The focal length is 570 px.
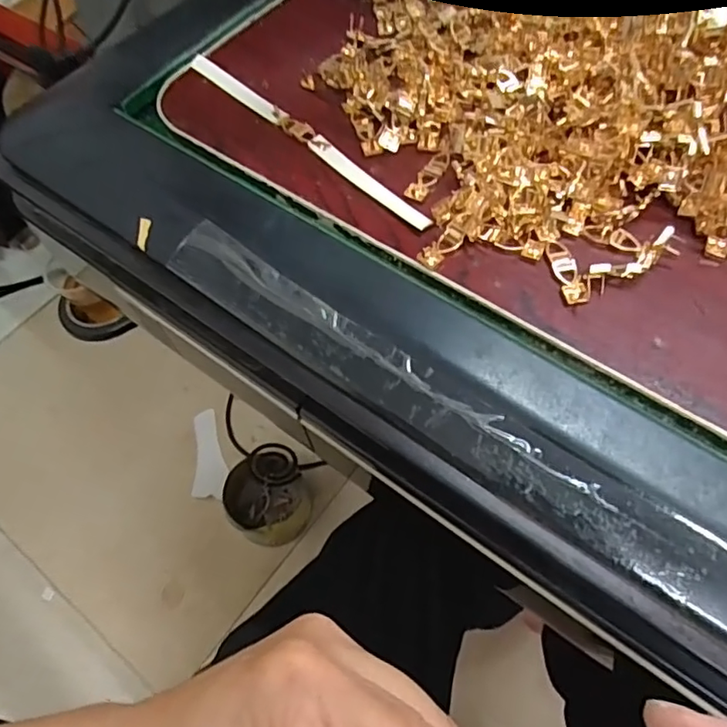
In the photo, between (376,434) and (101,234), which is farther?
(101,234)

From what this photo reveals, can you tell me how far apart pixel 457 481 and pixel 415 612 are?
0.26 m

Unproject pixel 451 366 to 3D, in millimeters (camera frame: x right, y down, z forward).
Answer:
(42, 1, 273)

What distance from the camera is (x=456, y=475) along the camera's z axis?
0.26 m

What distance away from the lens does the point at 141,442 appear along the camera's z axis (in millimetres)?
1068

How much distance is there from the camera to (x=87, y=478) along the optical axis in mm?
1065

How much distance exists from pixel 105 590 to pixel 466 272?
101.4 cm

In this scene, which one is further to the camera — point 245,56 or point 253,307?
point 245,56

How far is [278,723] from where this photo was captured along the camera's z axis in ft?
0.49

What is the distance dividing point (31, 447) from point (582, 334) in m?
1.09

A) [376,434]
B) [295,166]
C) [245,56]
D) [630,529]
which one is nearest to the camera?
[630,529]

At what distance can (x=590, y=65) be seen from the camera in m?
0.33

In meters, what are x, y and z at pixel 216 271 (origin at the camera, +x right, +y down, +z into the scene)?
(-0.080, -0.050, 0.309)

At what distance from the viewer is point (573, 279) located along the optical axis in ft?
0.94

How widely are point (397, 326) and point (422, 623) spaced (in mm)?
303

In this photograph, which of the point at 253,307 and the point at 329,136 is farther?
the point at 329,136

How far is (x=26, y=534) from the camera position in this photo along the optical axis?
1.06 m

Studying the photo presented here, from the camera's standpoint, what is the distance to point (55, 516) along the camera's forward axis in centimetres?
106.0

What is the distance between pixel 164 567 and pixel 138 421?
10.59 inches

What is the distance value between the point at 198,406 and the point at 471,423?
2.949 feet

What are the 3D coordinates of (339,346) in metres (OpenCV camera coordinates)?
(-0.012, -0.008, 0.283)

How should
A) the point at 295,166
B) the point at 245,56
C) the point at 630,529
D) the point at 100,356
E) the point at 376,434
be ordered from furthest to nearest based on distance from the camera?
the point at 100,356 > the point at 245,56 > the point at 295,166 > the point at 376,434 > the point at 630,529

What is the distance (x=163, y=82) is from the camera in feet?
1.27
